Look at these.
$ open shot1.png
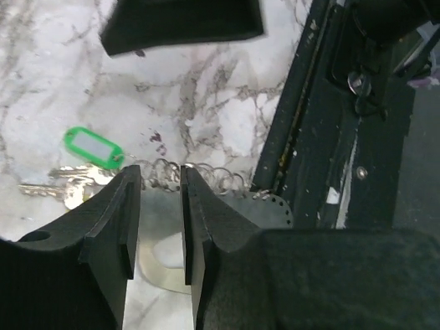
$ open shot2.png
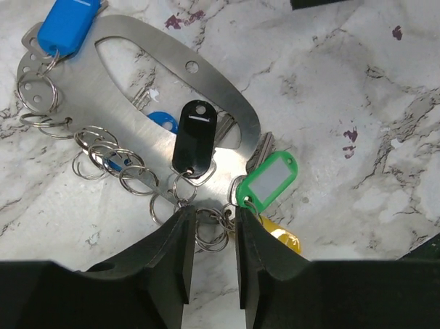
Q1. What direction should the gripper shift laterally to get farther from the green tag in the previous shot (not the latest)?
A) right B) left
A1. A

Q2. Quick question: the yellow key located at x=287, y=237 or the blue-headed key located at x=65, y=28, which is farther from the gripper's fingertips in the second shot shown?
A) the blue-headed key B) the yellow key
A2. A

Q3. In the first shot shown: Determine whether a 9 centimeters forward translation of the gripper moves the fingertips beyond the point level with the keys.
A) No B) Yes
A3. B

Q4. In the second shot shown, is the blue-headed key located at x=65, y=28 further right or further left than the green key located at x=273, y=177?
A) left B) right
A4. A

